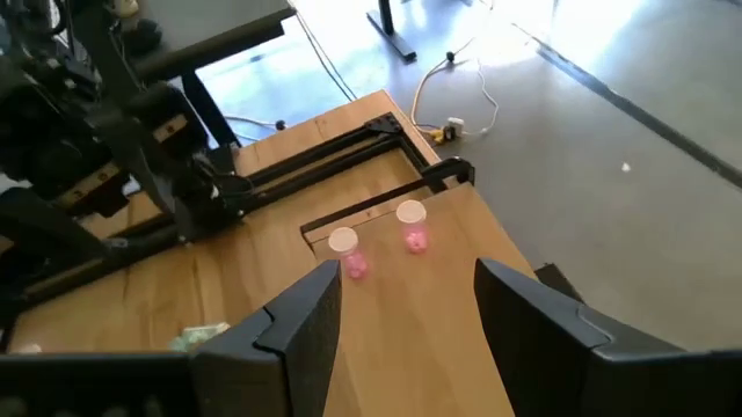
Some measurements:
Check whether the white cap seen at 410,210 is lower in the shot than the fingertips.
no
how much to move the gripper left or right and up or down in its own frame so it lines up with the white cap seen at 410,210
2.0 cm to the right; 7.0 cm down
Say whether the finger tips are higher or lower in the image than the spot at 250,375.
higher
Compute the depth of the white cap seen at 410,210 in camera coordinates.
35.3 cm
